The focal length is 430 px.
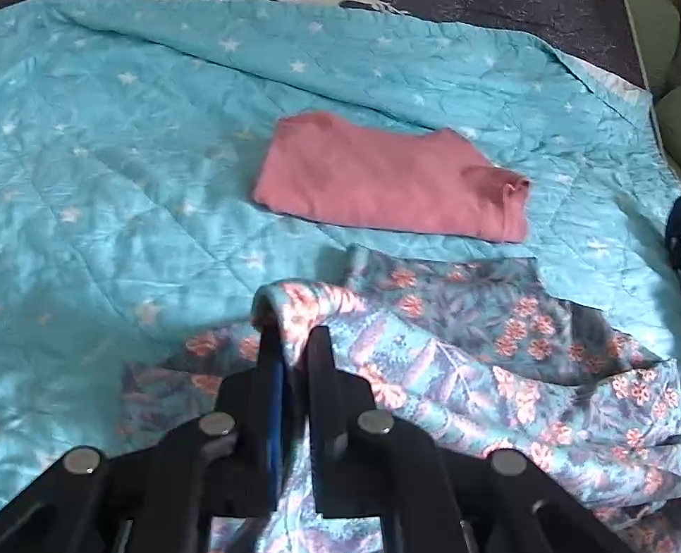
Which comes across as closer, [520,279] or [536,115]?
[520,279]

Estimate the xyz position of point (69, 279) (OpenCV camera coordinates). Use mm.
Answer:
(-225, 7, 314)

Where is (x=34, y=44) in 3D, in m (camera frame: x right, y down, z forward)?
(-0.542, -0.409, 0.554)

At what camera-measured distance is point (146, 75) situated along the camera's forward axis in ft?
1.861

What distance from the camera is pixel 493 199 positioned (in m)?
0.399

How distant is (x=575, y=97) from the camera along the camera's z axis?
0.734m

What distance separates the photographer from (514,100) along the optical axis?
68.8 centimetres

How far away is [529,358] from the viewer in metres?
0.315

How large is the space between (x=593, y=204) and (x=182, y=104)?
22.77 inches

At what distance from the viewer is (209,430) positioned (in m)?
0.072

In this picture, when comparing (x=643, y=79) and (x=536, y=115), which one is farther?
(x=643, y=79)

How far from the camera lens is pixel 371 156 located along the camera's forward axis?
1.398 feet

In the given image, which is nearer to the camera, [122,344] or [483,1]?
[122,344]

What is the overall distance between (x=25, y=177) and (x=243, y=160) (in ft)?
0.880

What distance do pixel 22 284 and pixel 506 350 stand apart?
0.420 meters

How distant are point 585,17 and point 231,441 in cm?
110.5

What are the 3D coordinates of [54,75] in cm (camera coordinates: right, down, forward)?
(-46.7, -32.5, 54.7)

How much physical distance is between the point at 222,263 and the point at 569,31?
2.987ft

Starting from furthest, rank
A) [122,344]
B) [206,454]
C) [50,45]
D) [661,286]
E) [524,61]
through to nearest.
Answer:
[524,61], [50,45], [661,286], [122,344], [206,454]

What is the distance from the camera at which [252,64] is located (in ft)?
1.898

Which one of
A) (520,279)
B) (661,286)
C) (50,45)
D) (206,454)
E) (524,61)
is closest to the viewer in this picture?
(206,454)

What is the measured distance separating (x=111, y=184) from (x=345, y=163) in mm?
235

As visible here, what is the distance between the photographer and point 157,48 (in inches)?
22.65
